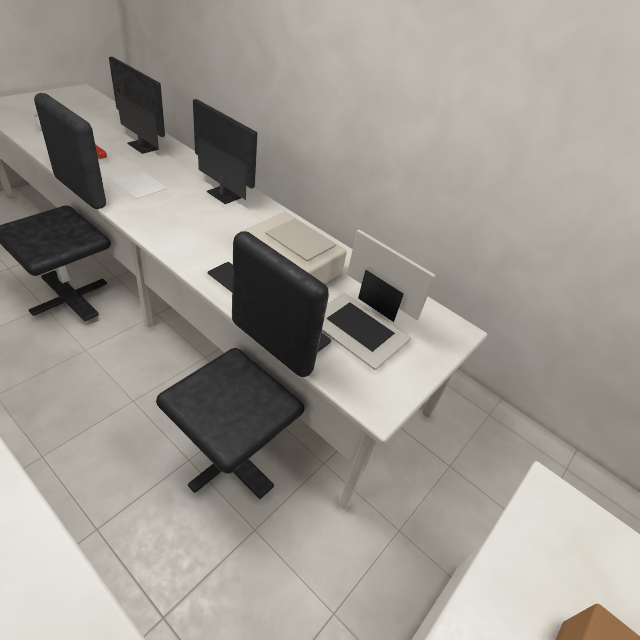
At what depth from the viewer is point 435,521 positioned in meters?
2.38

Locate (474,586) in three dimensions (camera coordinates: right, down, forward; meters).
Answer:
(0.436, 0.752, 1.330)

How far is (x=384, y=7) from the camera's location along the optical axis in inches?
94.46

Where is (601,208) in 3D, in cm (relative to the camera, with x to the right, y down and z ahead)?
(128.5, -50.9, 215.2)

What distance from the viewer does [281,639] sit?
192.8 cm

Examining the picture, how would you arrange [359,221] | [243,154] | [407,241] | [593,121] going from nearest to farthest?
[593,121]
[243,154]
[407,241]
[359,221]

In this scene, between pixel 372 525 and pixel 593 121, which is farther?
pixel 372 525

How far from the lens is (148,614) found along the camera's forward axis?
192.5 centimetres

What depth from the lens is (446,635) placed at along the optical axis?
48.51 inches

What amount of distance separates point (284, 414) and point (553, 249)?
5.161 feet

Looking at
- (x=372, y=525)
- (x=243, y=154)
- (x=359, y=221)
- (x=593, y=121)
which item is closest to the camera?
(x=593, y=121)

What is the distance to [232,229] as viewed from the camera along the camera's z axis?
105.40 inches

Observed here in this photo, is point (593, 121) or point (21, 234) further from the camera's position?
point (21, 234)

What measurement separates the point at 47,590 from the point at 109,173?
94.25 inches

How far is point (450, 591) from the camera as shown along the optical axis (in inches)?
73.66

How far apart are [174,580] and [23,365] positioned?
5.028ft

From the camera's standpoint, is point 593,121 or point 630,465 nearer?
point 593,121

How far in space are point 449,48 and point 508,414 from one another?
209.3 cm

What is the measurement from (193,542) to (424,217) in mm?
2123

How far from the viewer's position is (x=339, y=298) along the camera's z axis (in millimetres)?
2349

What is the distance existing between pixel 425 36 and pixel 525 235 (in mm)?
1112

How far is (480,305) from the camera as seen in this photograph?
2.82m

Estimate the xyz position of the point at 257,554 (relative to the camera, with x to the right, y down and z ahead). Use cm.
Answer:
(-28.5, 106.9, 215.0)
